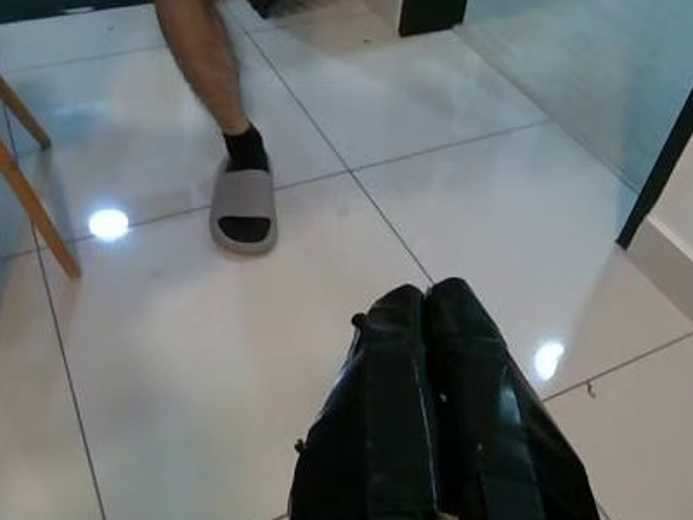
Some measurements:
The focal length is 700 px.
Input: What depth does the camera see point <184, 340> at? In centimetres, please. A rough figure will do. Say it as you would aloud.
Output: One hundred one centimetres.
Input: Say the depth of point <213, 420>. In centimetres, please. A rough figure will do. Say it as you would aloud.
Output: Ninety-four centimetres.
Input: Depth comparison between point <116, 328> and point <402, 153>: which is farther?
Output: Point <402, 153>.
Input: From the camera, how far is point <64, 155>? In centimetres, please. A rough figure will do. Say it as you would aloud.
Output: One hundred twenty-five centimetres.
Input: In this photo, does point <652, 394> lie less than 170 centimetres from the point the shot was taken from?
Output: Yes.
Input: Does the gap between the lens and point <213, 264> exceed 50 centimetres?
Output: Yes.
